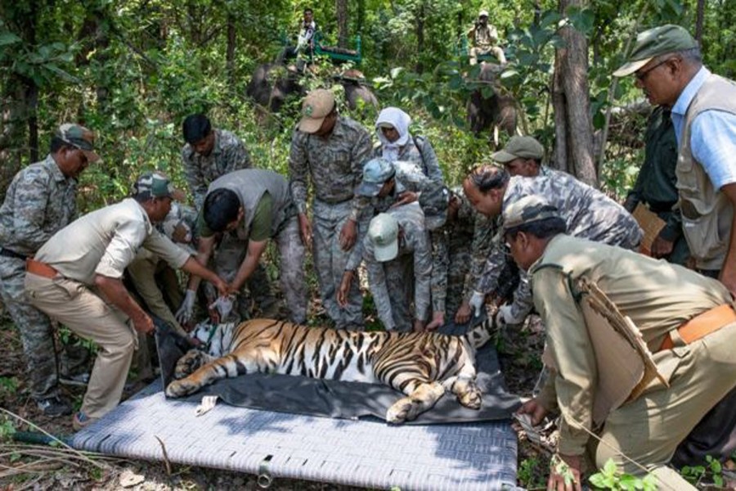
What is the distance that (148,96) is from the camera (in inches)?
284

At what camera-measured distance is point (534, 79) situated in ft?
21.0

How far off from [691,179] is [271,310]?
4.02 m

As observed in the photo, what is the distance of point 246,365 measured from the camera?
5168mm

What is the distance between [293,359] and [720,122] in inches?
138

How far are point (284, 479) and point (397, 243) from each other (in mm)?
2029

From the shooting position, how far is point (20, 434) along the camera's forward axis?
14.1 feet

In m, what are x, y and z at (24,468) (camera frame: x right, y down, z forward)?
(-2.14, 1.39, 4.07)

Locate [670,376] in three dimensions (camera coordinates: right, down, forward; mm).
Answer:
(1394, 600, 3014)

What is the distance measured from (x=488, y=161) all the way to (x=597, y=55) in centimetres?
156

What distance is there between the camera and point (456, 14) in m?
18.8

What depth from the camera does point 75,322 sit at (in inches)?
181

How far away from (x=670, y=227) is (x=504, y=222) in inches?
56.6

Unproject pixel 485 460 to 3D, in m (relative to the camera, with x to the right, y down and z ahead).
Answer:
(0.68, 1.24, 3.79)

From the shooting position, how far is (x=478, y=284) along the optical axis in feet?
17.2

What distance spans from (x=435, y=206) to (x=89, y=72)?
3.94 m

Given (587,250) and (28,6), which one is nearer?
(587,250)

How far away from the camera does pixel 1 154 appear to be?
6410 millimetres

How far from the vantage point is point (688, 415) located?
3.09 meters

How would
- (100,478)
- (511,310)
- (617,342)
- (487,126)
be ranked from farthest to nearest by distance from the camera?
(487,126) → (511,310) → (100,478) → (617,342)

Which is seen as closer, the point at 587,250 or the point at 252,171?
the point at 587,250

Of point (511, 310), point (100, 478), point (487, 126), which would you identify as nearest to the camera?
point (100, 478)

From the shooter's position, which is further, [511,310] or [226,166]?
[226,166]
